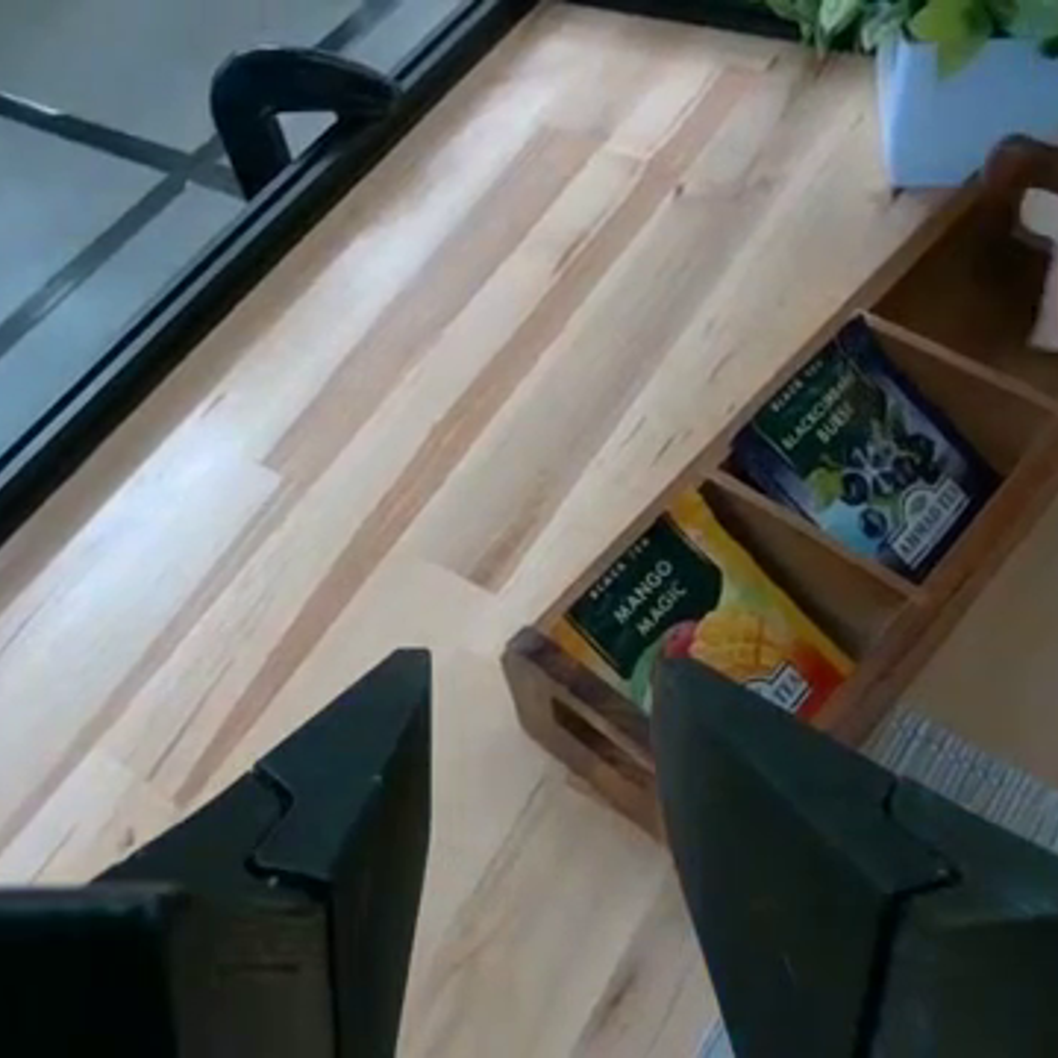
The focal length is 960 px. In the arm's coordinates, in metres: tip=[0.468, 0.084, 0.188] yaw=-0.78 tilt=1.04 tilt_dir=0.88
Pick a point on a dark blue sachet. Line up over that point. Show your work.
Dark blue sachet: at (862, 442)
Where the gripper would land: (612, 1036)
Offset right in the image ≈ 0.090 m
Offset up in the image ≈ 0.149 m
Image right, in the arm's axes = (cos(yaw), sin(yaw)) = (cos(-0.78), sin(-0.78)) = (0.711, -0.703)
Image up, in the arm's axes = (-sin(yaw), cos(yaw)) = (0.703, 0.711)
Move = offset right · image right + offset up · image up = 0.090 · (0.711, -0.703) + 0.149 · (0.703, 0.711) = (0.169, 0.043) m
Target = tip + move = (0.468, 0.084) + (0.169, 0.043) = (0.637, 0.127) m
Distance to move = √(0.169² + 0.043²) = 0.174 m
Lined up already (within 0.02 m)? 0.174 ≥ 0.02, so no
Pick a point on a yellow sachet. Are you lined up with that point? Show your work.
Yellow sachet: at (715, 615)
Where the gripper would land: (612, 1036)
Offset right in the image ≈ 0.038 m
Offset up in the image ≈ 0.095 m
Image right, in the arm's axes = (cos(yaw), sin(yaw)) = (cos(-0.78), sin(-0.78)) = (0.711, -0.703)
Image up, in the arm's axes = (-sin(yaw), cos(yaw)) = (0.703, 0.711)
Move = offset right · image right + offset up · image up = 0.038 · (0.711, -0.703) + 0.095 · (0.703, 0.711) = (0.094, 0.041) m
Target = tip + move = (0.468, 0.084) + (0.094, 0.041) = (0.562, 0.125) m
Distance to move = √(0.094² + 0.041²) = 0.103 m
Lined up (within 0.02 m)? 0.103 ≥ 0.02, so no
